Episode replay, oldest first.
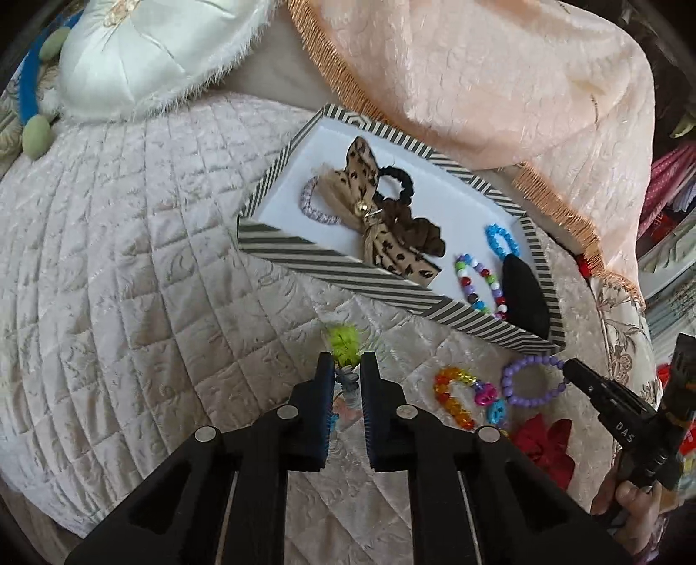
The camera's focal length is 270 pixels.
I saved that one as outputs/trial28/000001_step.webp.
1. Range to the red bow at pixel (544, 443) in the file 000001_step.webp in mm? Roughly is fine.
The depth is 160 millimetres.
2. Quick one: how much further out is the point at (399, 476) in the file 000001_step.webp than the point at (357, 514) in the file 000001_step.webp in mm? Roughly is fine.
Approximately 20 millimetres.
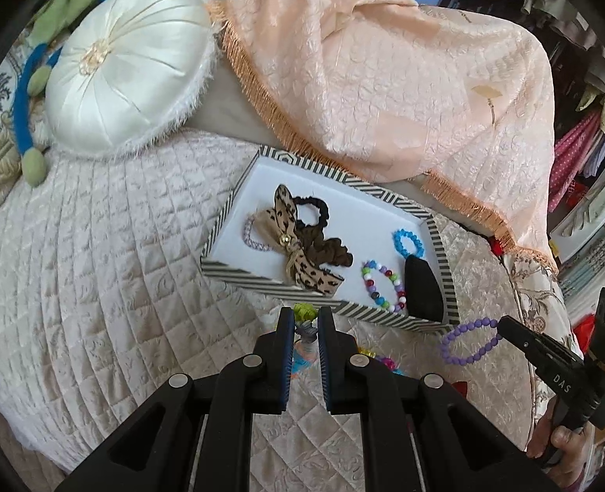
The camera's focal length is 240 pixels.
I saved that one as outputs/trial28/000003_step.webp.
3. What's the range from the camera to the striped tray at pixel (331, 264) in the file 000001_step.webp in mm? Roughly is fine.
171 millimetres, roughly.
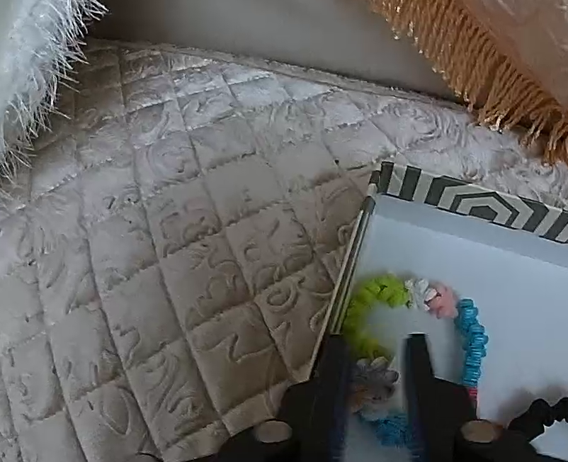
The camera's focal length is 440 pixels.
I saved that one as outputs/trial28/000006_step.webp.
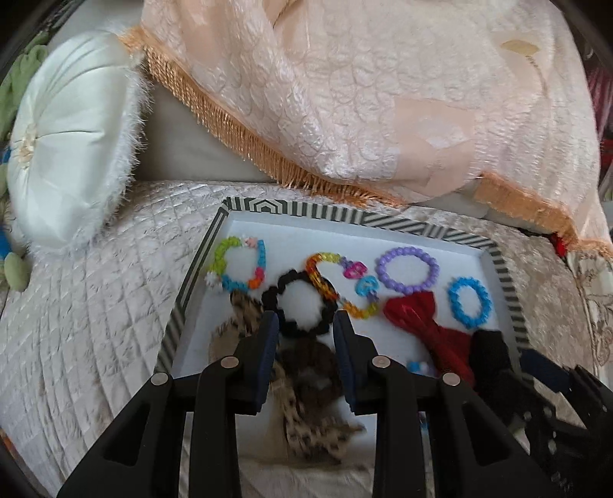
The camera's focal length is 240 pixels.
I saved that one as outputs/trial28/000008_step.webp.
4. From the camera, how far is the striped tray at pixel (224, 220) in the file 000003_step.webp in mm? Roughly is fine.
266 millimetres, roughly.
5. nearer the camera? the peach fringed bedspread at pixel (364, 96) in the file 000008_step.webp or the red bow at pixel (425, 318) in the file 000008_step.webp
The red bow is closer.
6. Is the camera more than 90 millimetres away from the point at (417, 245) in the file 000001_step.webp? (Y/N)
Y
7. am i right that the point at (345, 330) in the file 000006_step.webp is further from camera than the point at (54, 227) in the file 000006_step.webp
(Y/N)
N
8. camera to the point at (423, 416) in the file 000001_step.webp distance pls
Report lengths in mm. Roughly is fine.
I'd estimate 73 millimetres.
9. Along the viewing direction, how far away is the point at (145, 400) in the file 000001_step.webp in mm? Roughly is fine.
Depth: 108 millimetres.
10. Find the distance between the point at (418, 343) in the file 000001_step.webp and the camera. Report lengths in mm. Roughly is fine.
The depth is 195 millimetres.
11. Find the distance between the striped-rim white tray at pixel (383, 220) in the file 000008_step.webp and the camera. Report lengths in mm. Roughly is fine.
Close to 236 millimetres.
